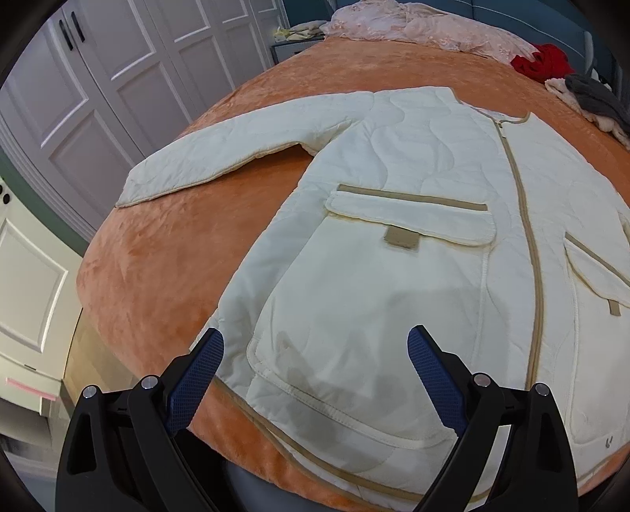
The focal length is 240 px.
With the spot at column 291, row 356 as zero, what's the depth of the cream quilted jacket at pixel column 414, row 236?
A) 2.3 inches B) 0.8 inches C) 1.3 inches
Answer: C)
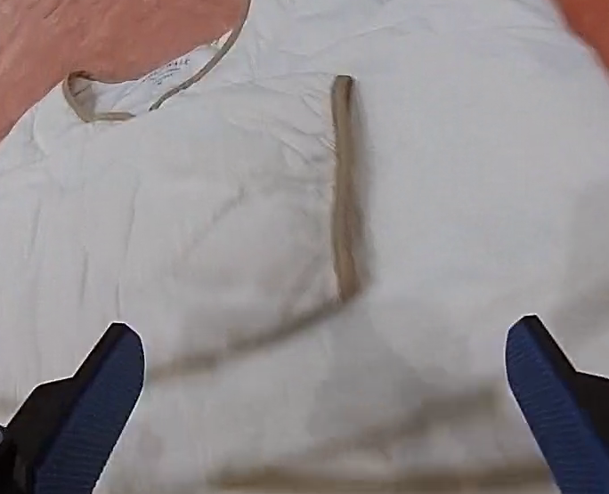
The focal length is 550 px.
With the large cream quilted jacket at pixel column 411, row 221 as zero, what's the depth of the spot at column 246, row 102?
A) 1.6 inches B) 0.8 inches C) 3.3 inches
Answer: C)
